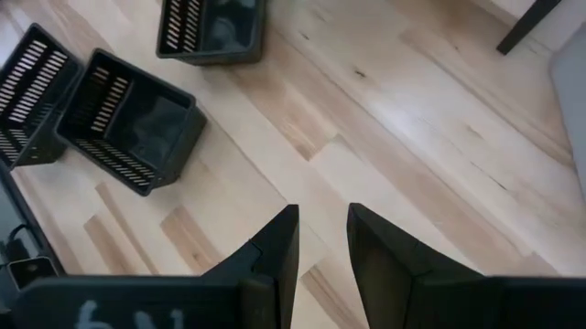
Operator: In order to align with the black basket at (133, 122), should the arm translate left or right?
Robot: Easy: left.
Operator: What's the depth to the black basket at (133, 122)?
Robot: The depth is 37 cm.
